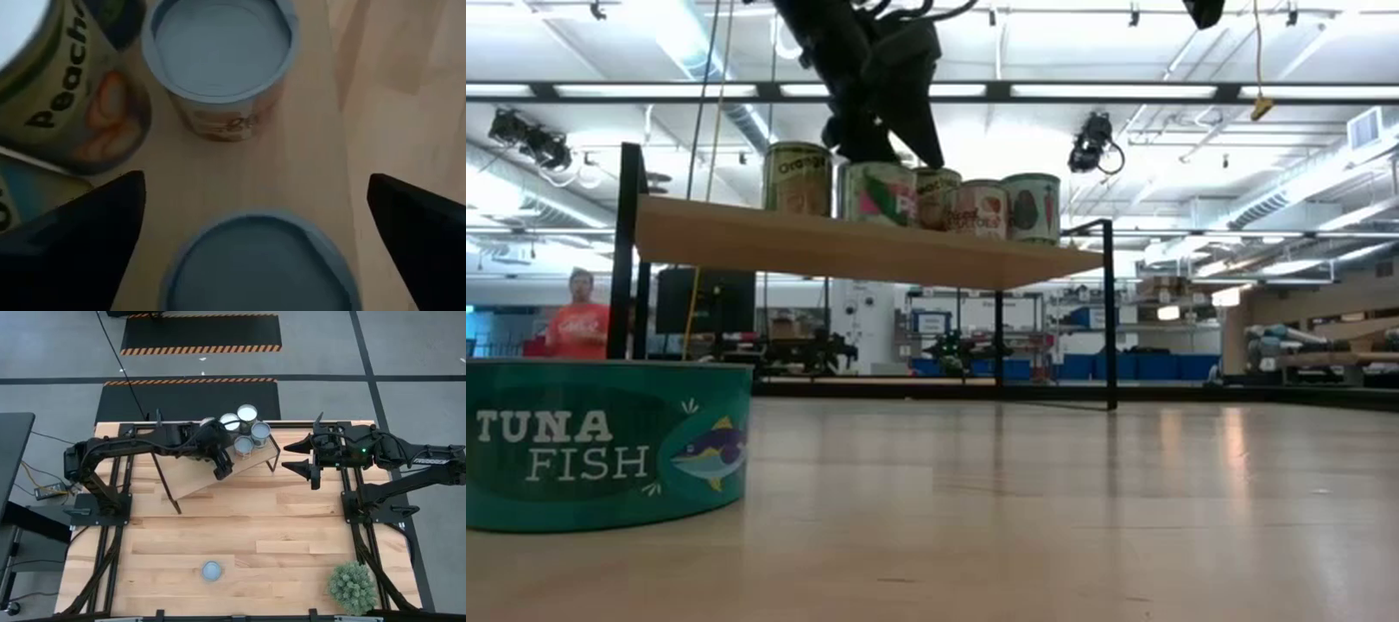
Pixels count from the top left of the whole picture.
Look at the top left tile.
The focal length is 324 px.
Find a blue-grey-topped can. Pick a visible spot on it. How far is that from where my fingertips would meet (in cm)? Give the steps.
Where the fingertips would meet: at (265, 191), depth ≈ 11.0 cm
Blue-grey-topped can: at (220, 47), depth ≈ 13.6 cm
Forward = object depth - fingertip depth = 13.6 - 11.0 = 2.6 cm
Right of the fingertips ≈ -1.6 cm
Down from the fingertips ≈ -5.6 cm
Straight-line distance = √(forward² + right² + down²) = √(2.6² + (-1.6)² + (-5.6)²) = 6.4 cm
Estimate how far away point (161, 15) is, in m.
0.139
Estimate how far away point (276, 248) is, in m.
0.108
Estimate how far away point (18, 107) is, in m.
0.096
